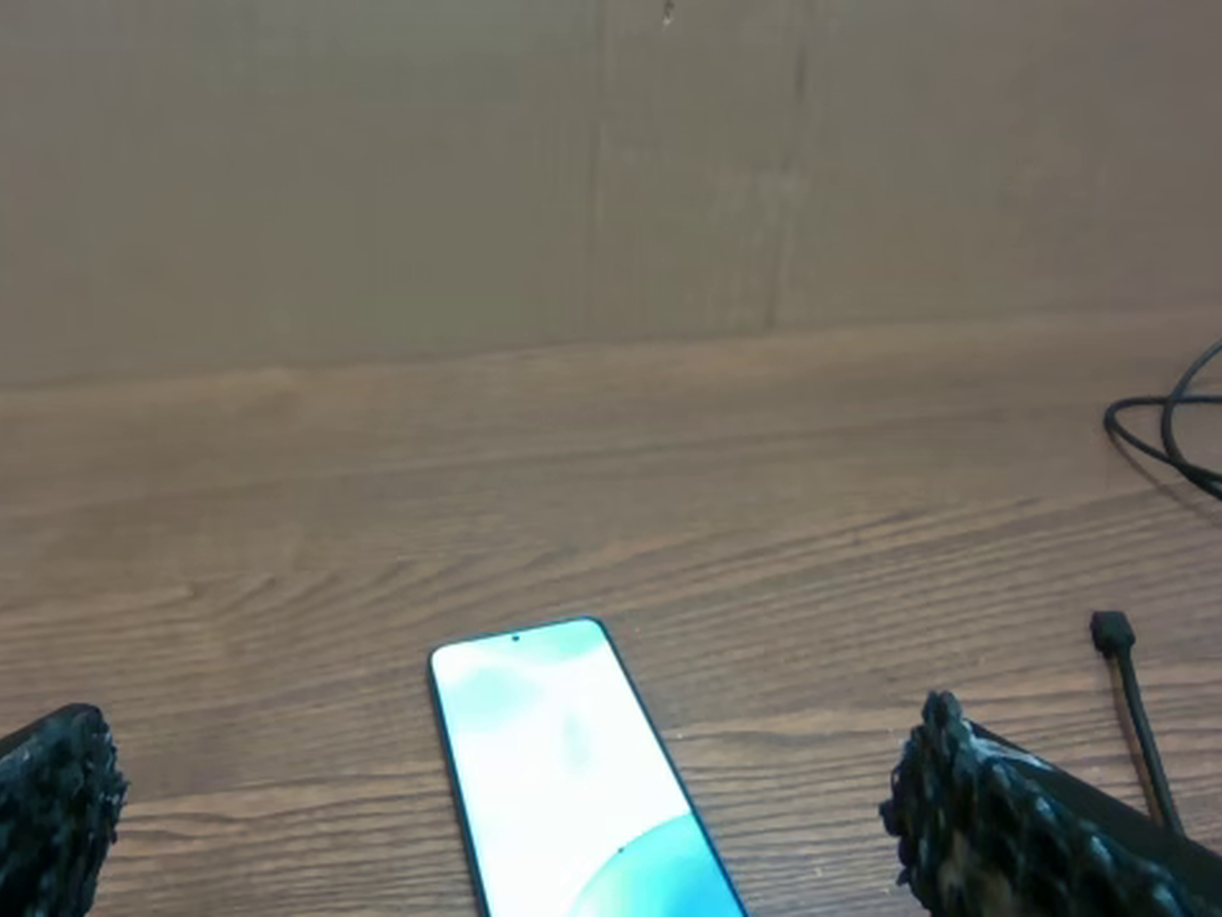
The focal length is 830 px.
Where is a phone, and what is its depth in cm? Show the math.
Pixel: (584, 836)
Opposite edges: (458, 808), (669, 762)
Span in pixels = sqrt((669 - 458)**2 + (808 - 762)**2) = 216 px
True span ~ 7.5 cm
Distance = focal length * true span / span in pixels = 830 * 7.5 / 216 = 28.8 cm
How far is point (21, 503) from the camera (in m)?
0.464
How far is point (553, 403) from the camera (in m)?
0.557
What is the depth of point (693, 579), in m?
0.392
